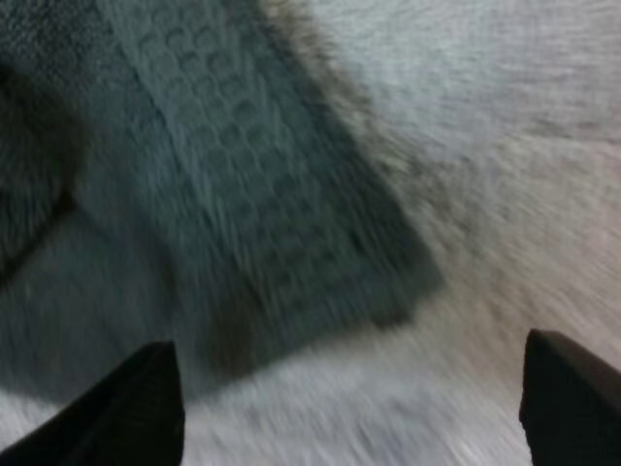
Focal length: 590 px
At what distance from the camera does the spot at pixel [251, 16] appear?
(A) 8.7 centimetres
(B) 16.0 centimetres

(B)

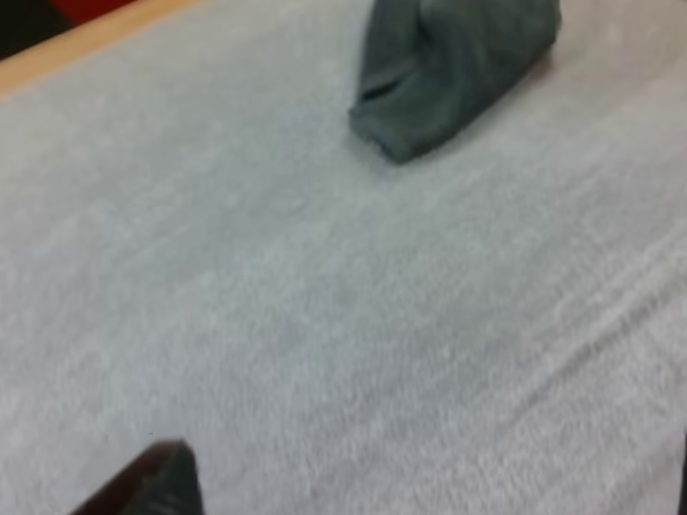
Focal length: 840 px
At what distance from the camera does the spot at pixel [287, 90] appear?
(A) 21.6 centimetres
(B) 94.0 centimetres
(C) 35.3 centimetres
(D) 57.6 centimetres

(D)

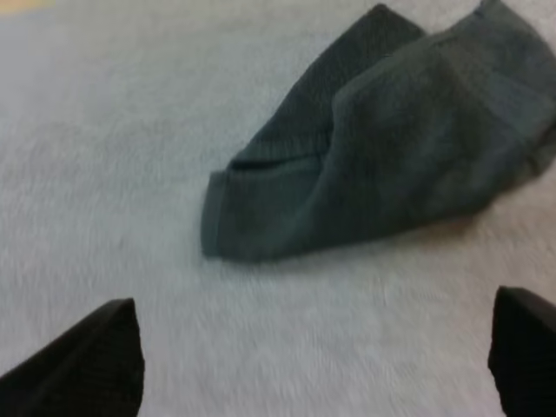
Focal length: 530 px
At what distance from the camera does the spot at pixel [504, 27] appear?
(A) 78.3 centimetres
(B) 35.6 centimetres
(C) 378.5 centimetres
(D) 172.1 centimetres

(B)

